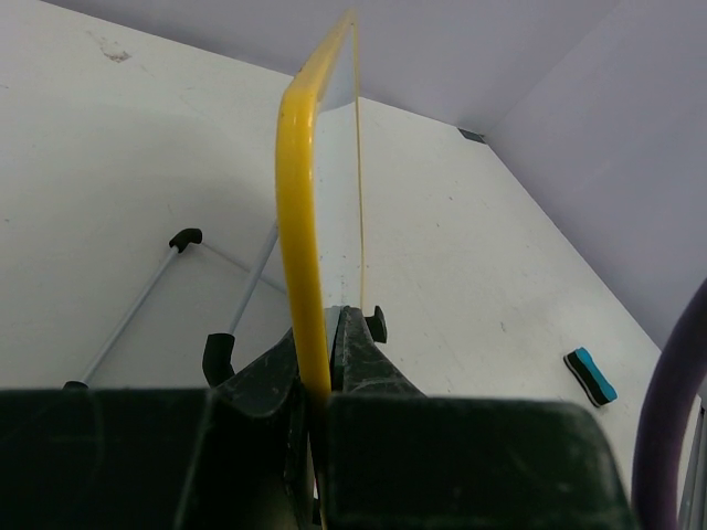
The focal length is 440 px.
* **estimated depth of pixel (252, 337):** 29.2 centimeters
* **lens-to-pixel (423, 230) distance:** 53.4 centimeters
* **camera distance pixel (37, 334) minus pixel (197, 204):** -11.6 centimeters
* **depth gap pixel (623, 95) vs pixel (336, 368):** 78.0 centimeters
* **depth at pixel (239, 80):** 47.8 centimeters
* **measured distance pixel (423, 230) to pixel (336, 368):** 45.8 centimeters
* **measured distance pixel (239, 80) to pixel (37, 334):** 35.8 centimeters
